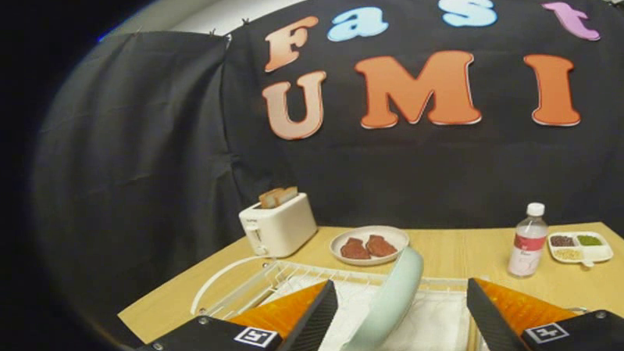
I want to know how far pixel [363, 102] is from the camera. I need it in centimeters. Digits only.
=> 71.5
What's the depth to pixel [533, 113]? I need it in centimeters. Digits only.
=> 45.4
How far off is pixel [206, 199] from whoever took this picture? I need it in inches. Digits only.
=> 40.4
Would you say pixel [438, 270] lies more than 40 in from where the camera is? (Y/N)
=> N
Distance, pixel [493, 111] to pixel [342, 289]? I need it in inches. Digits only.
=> 23.9
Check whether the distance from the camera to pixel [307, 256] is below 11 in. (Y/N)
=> N
